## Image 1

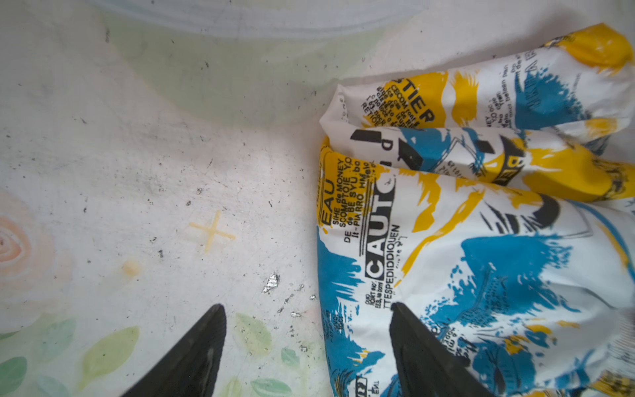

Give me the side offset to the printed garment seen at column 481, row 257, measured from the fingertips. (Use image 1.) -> 10.0 centimetres right
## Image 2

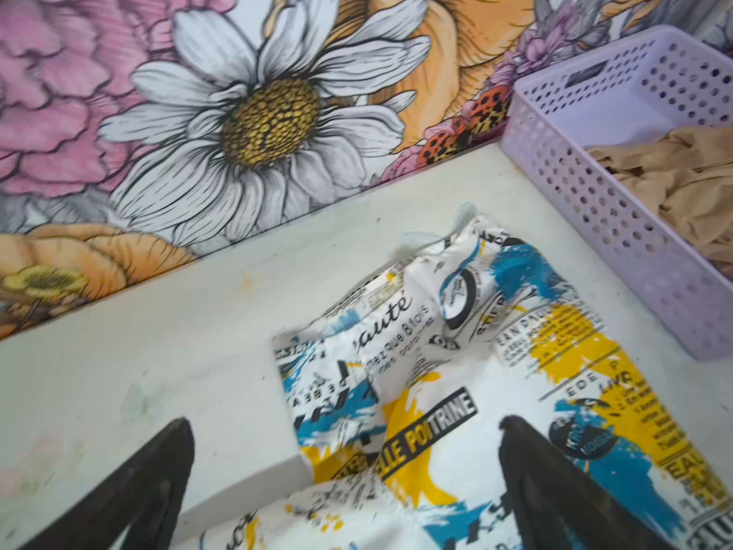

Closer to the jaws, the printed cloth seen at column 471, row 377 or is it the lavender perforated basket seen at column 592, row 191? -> The printed cloth
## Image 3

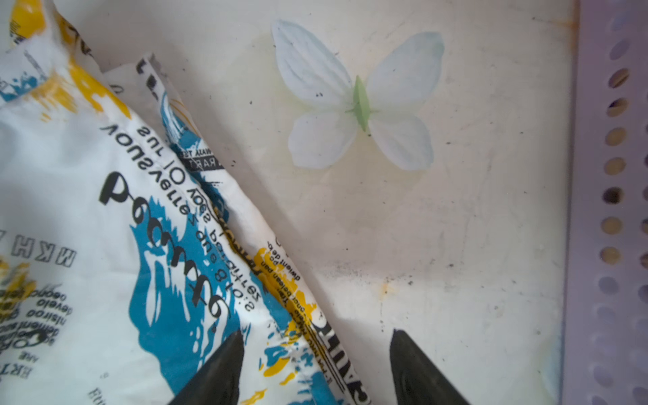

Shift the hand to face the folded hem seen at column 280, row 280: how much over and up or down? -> 1.9 centimetres left and 0.2 centimetres up
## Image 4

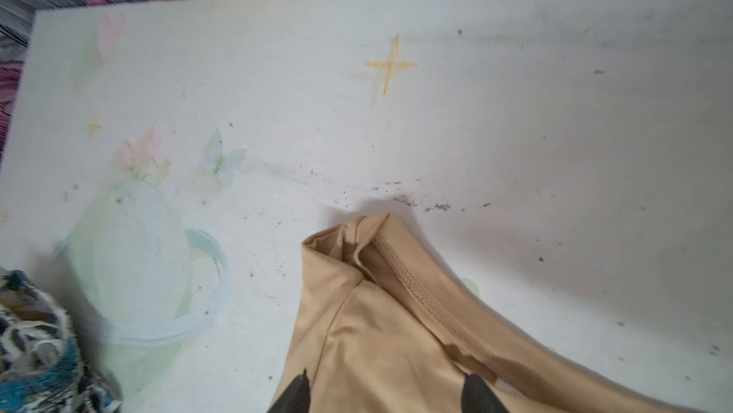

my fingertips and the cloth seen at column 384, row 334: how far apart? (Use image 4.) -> 6.7 centimetres
